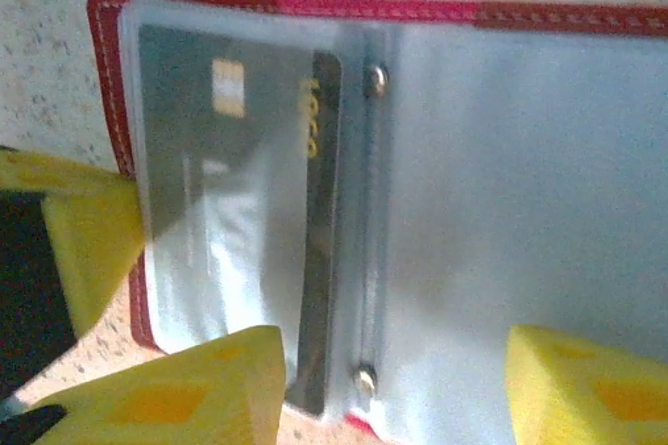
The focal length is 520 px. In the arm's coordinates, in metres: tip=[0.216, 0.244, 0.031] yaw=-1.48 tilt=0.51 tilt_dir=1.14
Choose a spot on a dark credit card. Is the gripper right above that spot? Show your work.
Dark credit card: pixel (241, 170)
Where the gripper would land: (425, 314)
Gap right in the picture ≈ -0.041 m
Gap up in the picture ≈ 0.028 m
Picture right, in the arm's axes = (cos(yaw), sin(yaw)) = (cos(-1.48), sin(-1.48)) = (0.091, -0.996)
Picture up, in the arm's axes = (-sin(yaw), cos(yaw)) = (0.996, 0.091)
Move = gap right · picture right + gap up · picture up = -0.041 · (0.091, -0.996) + 0.028 · (0.996, 0.091) = (0.024, 0.043) m
New position = tip + move = (0.216, 0.244) + (0.024, 0.043) = (0.240, 0.287) m
Distance to move = √(0.024² + 0.043²) = 0.049 m
Lined up (within 0.02 m)? 0.049 ≥ 0.02, so no
